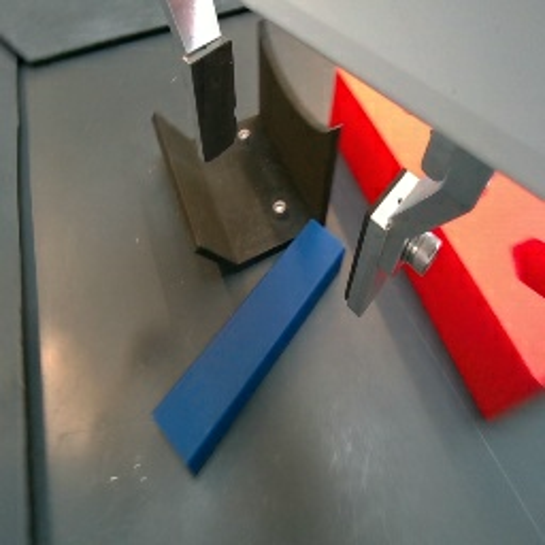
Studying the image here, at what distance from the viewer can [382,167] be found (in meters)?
0.254

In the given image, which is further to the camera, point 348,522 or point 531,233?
point 531,233

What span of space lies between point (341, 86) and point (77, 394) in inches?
10.61

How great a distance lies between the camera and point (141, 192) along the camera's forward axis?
0.288 metres

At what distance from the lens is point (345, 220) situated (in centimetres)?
27.5

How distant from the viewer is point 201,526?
180 millimetres

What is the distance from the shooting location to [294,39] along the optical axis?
15.83 inches

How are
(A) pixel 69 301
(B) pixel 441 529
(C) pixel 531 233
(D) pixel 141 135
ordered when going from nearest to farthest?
(B) pixel 441 529 < (C) pixel 531 233 < (A) pixel 69 301 < (D) pixel 141 135

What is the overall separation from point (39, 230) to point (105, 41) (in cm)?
21.4

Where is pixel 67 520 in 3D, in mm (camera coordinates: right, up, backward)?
(-109, -102, -181)

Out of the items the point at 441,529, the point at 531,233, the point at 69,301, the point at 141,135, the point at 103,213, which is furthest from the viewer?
the point at 141,135

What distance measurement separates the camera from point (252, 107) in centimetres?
34.3

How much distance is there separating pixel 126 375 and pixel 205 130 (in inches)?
5.12

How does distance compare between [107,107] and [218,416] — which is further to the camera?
[107,107]

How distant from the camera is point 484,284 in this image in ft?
0.618

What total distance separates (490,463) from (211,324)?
0.603 ft

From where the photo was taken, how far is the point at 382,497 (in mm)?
186

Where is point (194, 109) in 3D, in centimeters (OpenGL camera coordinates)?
(-3.5, 6.0, -16.3)

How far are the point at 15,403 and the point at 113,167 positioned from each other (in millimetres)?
170

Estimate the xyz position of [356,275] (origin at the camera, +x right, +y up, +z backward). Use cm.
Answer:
(3.5, -0.1, -12.9)

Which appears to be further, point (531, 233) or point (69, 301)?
point (69, 301)

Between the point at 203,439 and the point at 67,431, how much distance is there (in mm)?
90

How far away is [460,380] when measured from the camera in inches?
8.50
